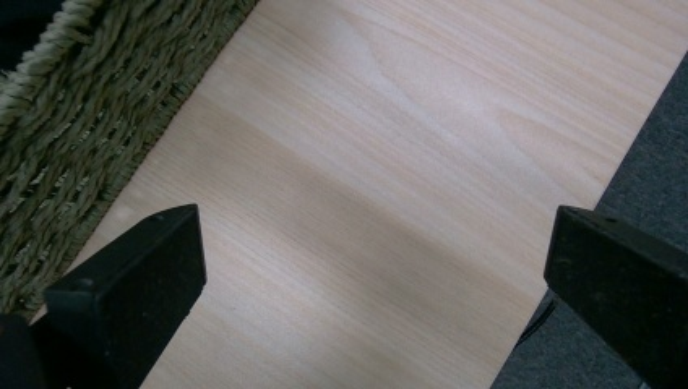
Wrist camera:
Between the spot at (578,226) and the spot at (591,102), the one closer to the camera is the spot at (578,226).
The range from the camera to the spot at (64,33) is 10.0 cm.
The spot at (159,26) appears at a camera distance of 12.9 cm.
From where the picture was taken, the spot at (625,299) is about 6.8 cm away.
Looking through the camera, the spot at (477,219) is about 15.9 cm away.
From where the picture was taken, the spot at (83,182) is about 14.0 cm away.
